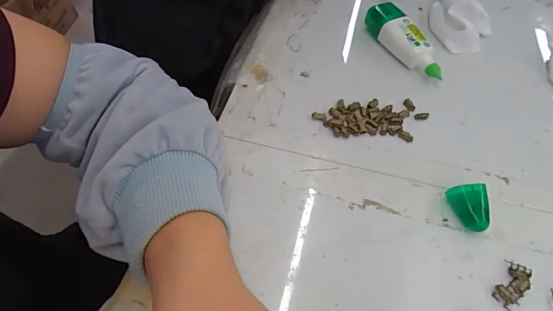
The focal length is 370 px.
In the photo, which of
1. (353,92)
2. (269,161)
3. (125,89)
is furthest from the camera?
(353,92)

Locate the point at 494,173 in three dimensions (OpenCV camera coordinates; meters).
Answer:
(0.165, 0.013, 0.287)

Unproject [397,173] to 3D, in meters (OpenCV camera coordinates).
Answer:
(0.091, 0.013, 0.283)

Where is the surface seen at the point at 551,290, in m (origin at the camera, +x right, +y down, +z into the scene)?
(0.168, 0.083, 0.238)

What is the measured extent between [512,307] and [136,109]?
0.269 m

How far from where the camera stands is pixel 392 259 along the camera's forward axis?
0.812ft

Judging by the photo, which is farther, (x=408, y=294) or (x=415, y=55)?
(x=415, y=55)

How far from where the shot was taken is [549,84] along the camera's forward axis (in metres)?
0.337

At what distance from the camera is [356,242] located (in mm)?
253

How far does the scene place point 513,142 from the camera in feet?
0.987

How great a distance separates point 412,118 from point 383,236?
0.113 m

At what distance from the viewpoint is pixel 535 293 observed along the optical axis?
23.6 centimetres

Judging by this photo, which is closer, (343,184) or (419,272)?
(419,272)

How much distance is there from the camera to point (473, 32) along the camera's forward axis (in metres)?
0.358

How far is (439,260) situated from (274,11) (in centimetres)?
29.3

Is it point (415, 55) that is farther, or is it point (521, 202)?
point (415, 55)

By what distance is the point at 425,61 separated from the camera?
336mm

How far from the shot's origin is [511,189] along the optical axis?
10.98 inches

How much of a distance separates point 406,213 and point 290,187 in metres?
0.084

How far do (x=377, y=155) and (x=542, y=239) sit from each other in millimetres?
119

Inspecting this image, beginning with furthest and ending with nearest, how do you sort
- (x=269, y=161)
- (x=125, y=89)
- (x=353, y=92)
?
(x=353, y=92), (x=269, y=161), (x=125, y=89)

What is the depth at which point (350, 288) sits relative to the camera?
23.6 cm

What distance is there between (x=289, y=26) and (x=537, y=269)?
29.0 centimetres
